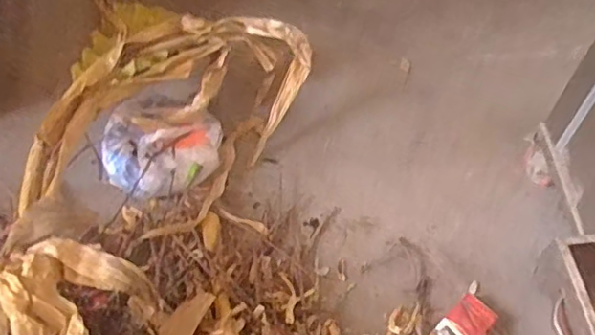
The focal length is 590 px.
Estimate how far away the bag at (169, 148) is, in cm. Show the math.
Endpoints: (98, 145), (222, 145)
Actual size ≈ 20.4 cm
Size in pixels = 222 − 98 = 124 px
Distance = focal length × actual size ÷ size in pixels = 590 × 20.4 ÷ 124 = 97.1 cm
